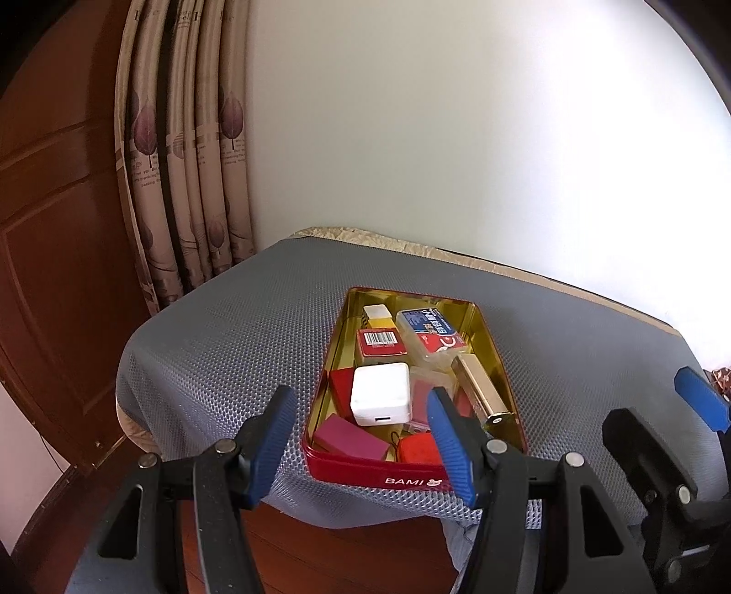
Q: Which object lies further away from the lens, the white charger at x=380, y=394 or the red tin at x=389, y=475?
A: the white charger
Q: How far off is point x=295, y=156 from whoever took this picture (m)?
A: 0.679 m
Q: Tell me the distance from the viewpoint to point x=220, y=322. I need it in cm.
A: 36.9 cm
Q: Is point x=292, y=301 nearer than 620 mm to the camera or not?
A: yes
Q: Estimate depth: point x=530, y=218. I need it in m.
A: 0.548 m
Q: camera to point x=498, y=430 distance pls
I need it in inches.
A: 8.8 in
